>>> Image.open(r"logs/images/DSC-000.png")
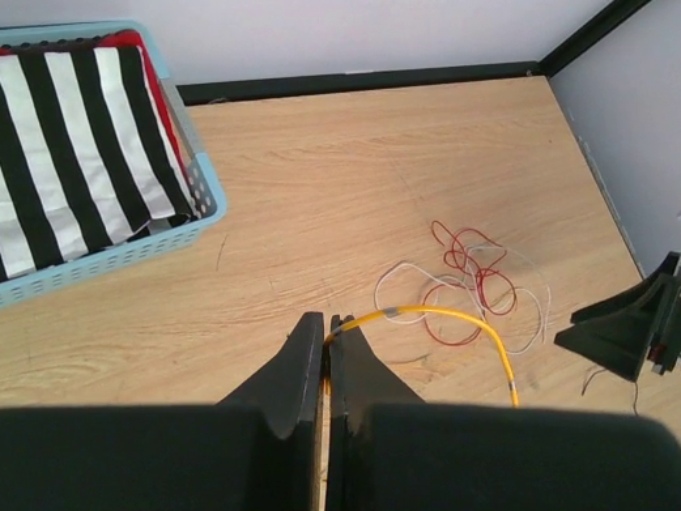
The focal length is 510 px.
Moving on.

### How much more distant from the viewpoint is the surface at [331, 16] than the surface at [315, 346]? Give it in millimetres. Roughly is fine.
465 mm more distance.

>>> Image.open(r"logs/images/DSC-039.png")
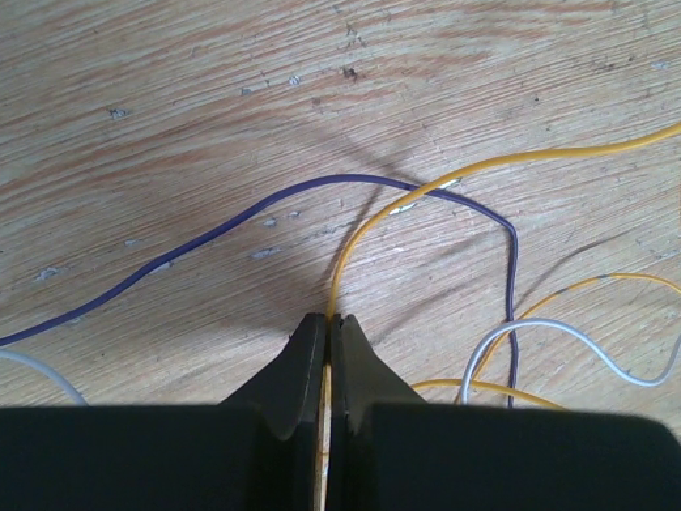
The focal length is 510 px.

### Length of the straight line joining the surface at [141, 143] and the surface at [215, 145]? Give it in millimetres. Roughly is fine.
Around 16 mm.

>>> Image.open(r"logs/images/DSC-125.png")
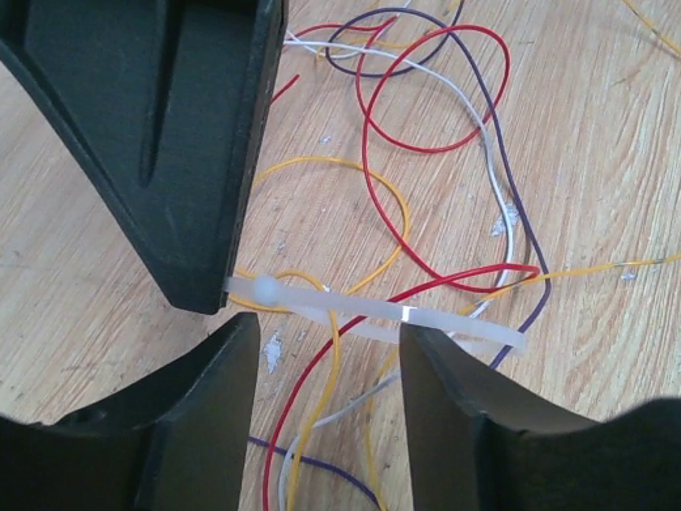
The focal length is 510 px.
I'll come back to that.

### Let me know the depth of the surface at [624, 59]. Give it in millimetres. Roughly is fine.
258 mm from the camera.

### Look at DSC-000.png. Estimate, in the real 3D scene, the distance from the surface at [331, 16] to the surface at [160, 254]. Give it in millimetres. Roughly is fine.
Estimated: 324 mm.

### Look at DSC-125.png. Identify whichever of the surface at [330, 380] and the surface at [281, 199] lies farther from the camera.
The surface at [281, 199] sits farther back.

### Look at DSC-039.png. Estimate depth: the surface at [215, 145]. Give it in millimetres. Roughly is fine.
Around 121 mm.

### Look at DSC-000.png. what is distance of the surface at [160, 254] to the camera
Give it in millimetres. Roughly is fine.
About 485 mm.

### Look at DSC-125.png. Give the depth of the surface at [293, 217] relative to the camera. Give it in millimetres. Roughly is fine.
Looks like 256 mm.

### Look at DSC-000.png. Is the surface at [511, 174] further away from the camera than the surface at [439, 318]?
Yes

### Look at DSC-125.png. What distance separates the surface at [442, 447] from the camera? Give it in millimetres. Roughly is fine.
89 mm or so.

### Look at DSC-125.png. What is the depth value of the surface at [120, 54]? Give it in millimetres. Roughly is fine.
Close to 119 mm.

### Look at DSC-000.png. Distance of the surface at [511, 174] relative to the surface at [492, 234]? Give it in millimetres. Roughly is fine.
roughly 114 mm

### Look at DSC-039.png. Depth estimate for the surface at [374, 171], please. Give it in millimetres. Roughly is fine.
Depth: 136 mm.

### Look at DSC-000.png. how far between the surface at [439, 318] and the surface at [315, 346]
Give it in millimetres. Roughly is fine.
It comes to 521 mm.

